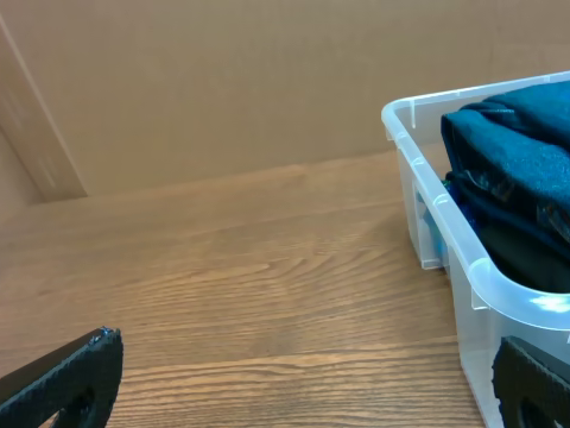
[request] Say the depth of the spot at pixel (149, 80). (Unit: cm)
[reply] Roughly 57.8 cm.
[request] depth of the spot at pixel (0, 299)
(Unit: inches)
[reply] Depth: 18.1 in.
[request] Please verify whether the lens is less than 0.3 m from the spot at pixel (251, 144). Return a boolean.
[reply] False
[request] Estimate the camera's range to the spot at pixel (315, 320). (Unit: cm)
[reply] 32.7 cm from the camera.
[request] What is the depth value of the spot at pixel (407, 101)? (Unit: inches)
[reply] Approximately 13.7 in.
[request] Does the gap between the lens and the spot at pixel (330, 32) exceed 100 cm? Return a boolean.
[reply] False
